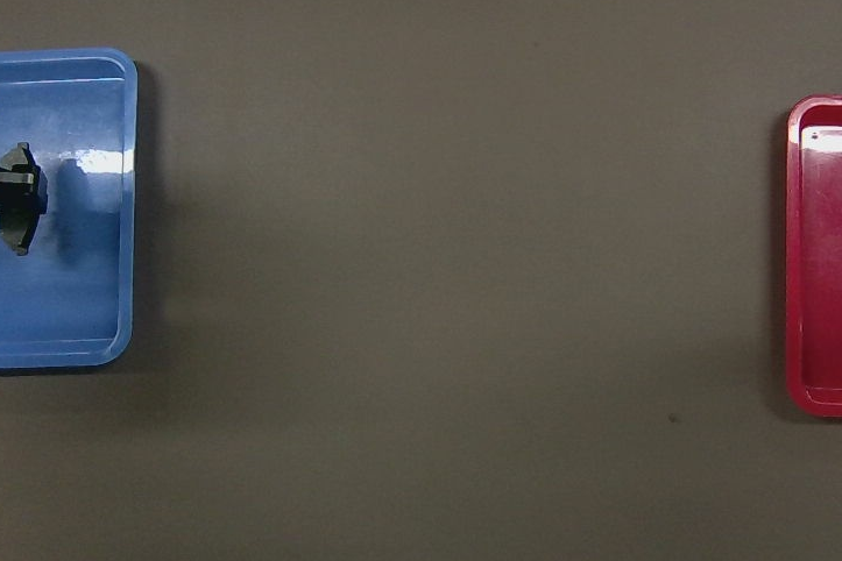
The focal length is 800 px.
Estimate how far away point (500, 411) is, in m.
0.84
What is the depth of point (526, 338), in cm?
84.0
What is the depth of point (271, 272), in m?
0.85
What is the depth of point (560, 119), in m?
0.87
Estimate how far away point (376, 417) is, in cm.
83.6
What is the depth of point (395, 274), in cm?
85.2
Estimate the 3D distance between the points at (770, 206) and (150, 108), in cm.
67.8
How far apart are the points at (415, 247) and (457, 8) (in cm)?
26.8
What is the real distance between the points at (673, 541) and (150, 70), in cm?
75.1
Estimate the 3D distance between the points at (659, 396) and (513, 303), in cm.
18.2
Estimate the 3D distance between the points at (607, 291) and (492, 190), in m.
0.16
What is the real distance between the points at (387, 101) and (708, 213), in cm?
36.9
